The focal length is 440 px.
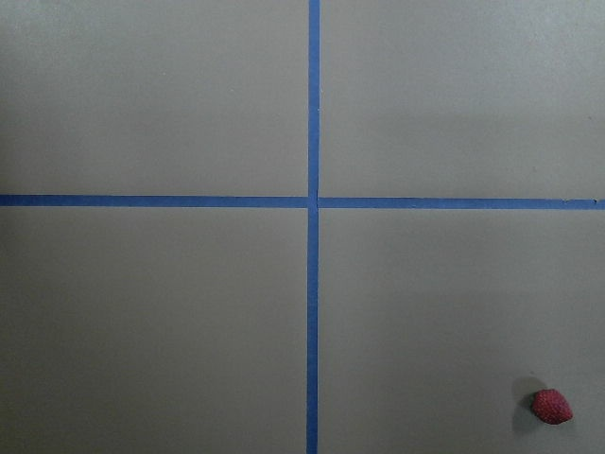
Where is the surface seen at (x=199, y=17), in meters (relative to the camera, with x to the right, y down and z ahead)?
(-0.092, -0.190, 0.393)

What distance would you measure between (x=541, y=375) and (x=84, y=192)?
45.1 centimetres

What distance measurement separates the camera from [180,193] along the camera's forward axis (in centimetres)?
39.5

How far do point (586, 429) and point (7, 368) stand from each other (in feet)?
1.764

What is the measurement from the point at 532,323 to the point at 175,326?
0.330 m

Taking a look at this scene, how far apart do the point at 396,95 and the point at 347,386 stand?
0.270 m

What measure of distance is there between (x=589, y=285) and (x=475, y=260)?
0.111m

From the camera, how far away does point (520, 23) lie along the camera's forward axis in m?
0.404

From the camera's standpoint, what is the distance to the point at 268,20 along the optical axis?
39.5cm

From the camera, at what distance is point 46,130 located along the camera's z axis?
1.279ft

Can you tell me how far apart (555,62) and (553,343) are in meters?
0.261

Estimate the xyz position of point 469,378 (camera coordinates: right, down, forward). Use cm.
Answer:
(15.4, 13.8, 40.8)

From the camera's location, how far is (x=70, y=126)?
39.0 cm

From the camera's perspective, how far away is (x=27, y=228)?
39.0 cm

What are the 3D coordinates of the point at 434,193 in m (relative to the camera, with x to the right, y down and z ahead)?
(0.121, -0.033, 0.404)

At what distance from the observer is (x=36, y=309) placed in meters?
0.392

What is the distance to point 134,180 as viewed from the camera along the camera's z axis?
0.393 meters

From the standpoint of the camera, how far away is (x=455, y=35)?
402 millimetres
